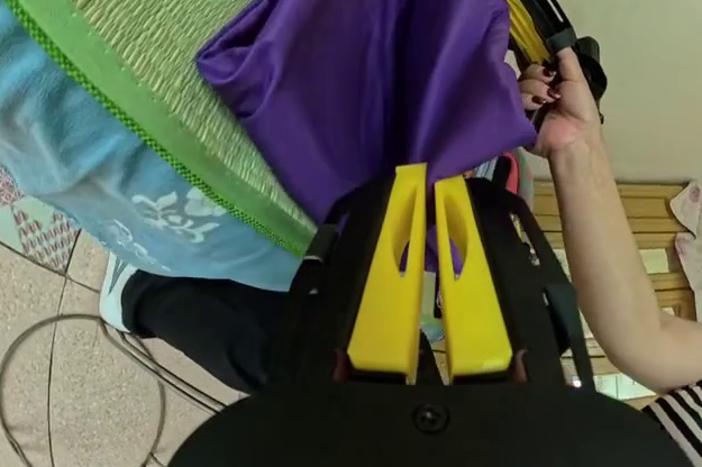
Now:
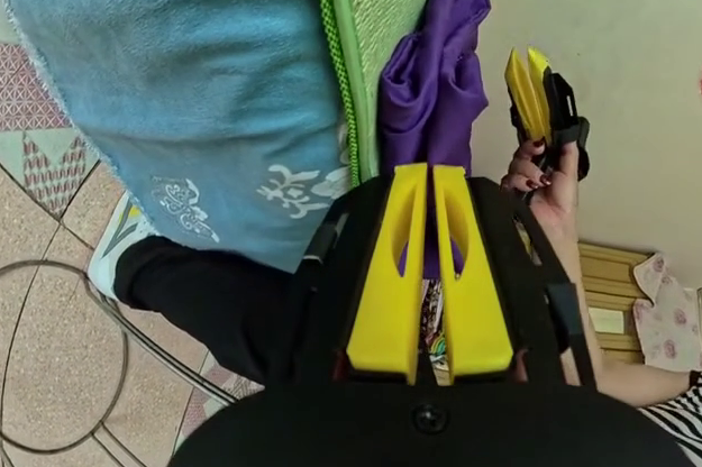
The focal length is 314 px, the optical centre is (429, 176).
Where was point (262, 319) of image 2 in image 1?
[243, 339]
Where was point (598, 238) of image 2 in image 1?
[625, 175]
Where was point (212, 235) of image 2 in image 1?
[162, 265]
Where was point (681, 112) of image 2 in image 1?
[690, 27]
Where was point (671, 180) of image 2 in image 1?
[692, 102]
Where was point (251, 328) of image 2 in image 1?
[234, 350]
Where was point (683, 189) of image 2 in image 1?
out of view
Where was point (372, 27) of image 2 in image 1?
[143, 8]
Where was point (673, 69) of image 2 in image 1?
out of view
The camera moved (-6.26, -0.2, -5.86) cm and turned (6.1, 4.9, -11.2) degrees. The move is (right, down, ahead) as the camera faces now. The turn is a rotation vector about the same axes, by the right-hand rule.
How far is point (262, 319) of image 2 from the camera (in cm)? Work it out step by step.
Match in image 1: (243, 339)
Lens distortion: too large to triangulate
Depth ≈ 28.0 cm
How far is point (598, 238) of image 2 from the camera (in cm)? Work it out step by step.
Match in image 1: (625, 175)
Lens distortion: too large to triangulate
Depth ≈ 178.2 cm
